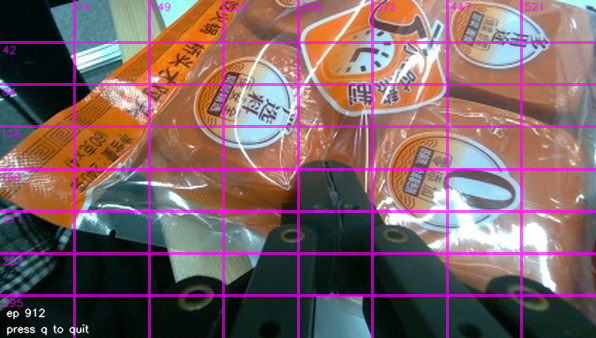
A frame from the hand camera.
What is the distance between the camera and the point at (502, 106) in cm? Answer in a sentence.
I'd estimate 11 centimetres.
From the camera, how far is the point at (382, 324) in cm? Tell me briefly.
7 centimetres.
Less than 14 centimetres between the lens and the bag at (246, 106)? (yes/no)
yes
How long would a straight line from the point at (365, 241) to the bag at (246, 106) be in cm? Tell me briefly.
Looks like 7 centimetres.
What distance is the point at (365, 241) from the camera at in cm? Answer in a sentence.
It's roughly 7 centimetres from the lens.
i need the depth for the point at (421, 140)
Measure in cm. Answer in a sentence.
It's 11 centimetres away.
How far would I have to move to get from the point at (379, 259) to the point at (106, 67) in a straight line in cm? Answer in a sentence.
That's roughly 137 centimetres.
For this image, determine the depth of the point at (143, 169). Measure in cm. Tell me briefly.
Maybe 11 centimetres.
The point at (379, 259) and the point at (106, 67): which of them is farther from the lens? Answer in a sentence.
It's the point at (106, 67).
